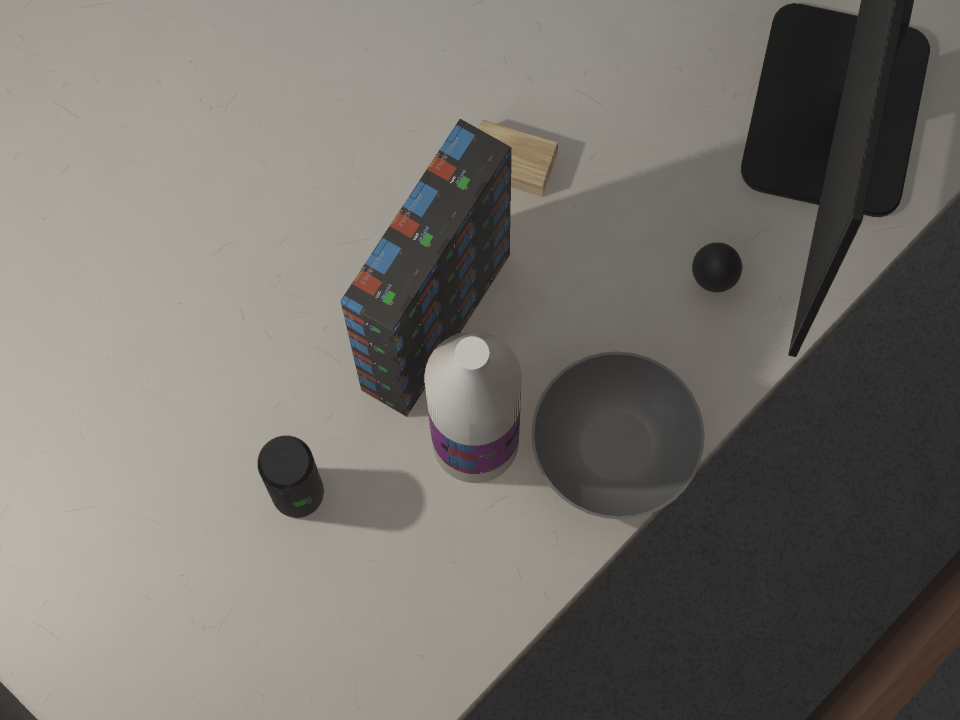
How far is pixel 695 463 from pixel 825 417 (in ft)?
2.90

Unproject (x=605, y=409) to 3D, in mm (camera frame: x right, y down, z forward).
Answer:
(127, 50, 2104)

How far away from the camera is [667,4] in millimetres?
2236

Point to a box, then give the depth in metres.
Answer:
[431, 266], 1.841 metres

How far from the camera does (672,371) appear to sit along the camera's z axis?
81.47 inches

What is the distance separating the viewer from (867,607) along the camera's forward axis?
2.81 metres

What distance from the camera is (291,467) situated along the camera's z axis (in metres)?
1.96

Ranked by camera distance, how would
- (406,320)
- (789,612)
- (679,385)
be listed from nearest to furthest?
(406,320)
(679,385)
(789,612)

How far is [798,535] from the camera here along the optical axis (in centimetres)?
284.1

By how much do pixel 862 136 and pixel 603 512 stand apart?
1.633ft

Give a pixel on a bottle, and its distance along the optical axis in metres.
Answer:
[474, 405], 1.847 metres

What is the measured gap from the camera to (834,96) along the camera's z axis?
2.19 metres

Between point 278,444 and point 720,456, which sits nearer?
point 278,444

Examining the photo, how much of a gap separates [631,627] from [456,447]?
0.92m

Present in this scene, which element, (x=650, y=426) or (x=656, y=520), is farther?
(x=656, y=520)

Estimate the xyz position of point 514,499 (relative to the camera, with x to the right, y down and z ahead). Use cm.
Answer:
(3.5, 14.0, 208.3)

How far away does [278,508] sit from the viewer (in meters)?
2.06

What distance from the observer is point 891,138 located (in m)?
2.18

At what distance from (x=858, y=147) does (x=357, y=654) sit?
706 mm
